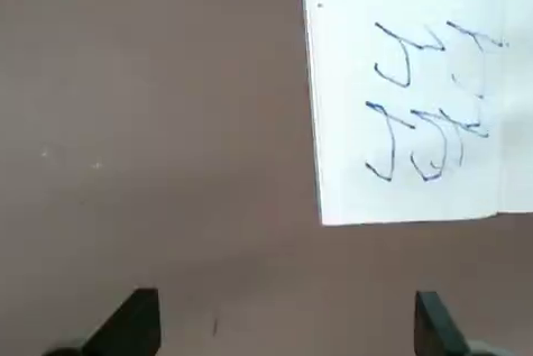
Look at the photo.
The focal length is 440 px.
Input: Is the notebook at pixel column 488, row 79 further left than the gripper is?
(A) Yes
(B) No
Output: B
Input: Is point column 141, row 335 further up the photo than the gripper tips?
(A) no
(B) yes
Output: A
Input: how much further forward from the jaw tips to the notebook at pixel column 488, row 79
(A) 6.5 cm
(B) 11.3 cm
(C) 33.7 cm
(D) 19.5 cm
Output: D
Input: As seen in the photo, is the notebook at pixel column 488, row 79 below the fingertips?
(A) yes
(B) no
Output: B
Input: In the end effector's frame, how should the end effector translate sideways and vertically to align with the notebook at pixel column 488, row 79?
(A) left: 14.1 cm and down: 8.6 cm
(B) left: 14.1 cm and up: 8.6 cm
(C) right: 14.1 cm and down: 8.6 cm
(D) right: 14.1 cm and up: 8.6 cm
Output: D
